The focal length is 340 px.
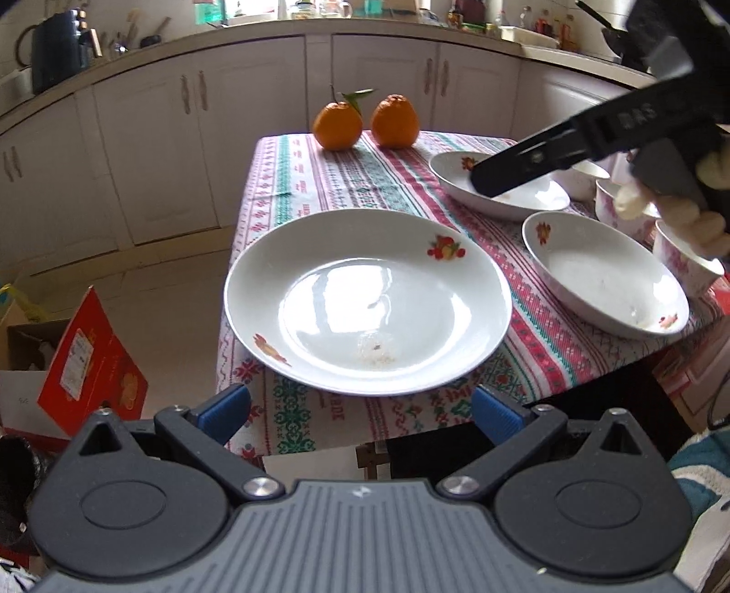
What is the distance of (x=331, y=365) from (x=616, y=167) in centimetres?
105.6

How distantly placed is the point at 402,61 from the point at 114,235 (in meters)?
1.250

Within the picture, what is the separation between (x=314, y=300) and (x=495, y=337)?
121 mm

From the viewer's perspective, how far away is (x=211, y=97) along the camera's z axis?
0.868 meters

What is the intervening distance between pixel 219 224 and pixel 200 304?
1.092 feet

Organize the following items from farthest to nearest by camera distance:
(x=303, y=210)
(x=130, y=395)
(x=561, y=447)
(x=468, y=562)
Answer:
1. (x=130, y=395)
2. (x=303, y=210)
3. (x=561, y=447)
4. (x=468, y=562)

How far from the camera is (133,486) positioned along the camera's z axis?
0.164 feet

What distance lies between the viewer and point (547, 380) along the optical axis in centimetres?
18.7

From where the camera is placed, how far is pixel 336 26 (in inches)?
31.23

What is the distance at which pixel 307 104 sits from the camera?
0.980 metres

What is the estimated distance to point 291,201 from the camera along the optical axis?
356mm

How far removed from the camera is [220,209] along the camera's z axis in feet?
3.775

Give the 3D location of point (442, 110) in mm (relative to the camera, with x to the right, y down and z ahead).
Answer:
(301, -732, 1092)

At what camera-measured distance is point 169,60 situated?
2.391 feet

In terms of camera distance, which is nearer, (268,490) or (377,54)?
(268,490)

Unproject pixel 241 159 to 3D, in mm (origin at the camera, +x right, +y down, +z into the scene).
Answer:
(-417, -508, 1050)

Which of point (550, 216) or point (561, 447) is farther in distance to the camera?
point (550, 216)

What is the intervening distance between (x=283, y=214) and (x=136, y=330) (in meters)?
0.937

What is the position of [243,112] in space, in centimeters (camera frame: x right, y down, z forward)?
(-38.8, -63.6, 93.9)

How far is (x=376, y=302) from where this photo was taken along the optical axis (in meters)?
0.234

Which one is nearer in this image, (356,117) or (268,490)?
(268,490)

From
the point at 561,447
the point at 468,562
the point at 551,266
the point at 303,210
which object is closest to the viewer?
the point at 468,562

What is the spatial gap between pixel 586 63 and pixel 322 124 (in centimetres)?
90.3
